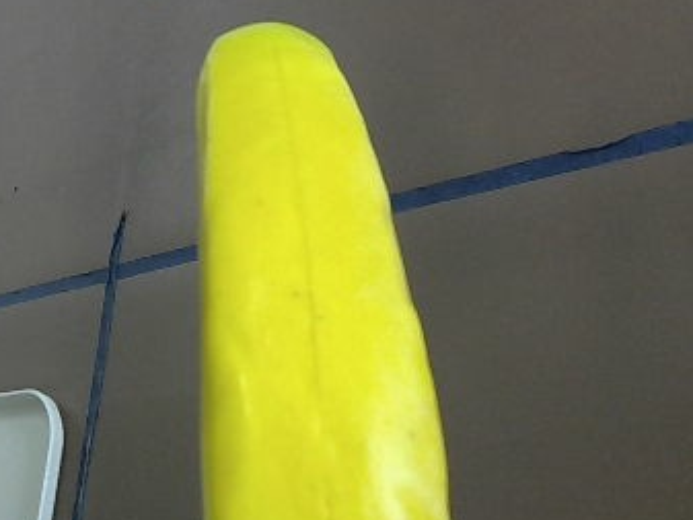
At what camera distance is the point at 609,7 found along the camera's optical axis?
416mm

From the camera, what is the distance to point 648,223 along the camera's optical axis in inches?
14.82

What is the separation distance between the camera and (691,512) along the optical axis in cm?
33.7

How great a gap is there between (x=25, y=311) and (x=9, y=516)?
0.13m

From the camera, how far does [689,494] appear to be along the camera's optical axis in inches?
13.37

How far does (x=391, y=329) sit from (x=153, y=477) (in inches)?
15.93

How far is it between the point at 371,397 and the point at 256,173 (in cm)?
3.6

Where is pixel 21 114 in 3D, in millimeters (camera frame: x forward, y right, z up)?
(701, -248, 111)

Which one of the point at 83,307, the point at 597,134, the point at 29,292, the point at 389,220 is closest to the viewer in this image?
the point at 389,220

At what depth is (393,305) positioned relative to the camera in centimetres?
12.3

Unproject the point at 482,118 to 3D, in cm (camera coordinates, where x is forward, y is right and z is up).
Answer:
(43.8, 6.1, 6.5)

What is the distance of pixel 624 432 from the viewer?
1.177ft

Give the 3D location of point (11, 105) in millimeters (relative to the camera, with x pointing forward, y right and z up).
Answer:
(714, -260, 120)

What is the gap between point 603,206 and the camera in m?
0.39

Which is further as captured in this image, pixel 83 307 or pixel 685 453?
pixel 83 307

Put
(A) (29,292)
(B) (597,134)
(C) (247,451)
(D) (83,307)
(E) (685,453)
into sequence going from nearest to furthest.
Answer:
(C) (247,451) → (E) (685,453) → (B) (597,134) → (D) (83,307) → (A) (29,292)

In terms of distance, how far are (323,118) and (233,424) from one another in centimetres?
5.0

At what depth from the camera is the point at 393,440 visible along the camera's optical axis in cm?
11.0

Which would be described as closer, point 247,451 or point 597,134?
point 247,451

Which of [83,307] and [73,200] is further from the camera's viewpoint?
[73,200]

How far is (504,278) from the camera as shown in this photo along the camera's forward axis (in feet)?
1.33

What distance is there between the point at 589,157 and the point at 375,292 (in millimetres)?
297

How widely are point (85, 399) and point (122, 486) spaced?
0.217 ft
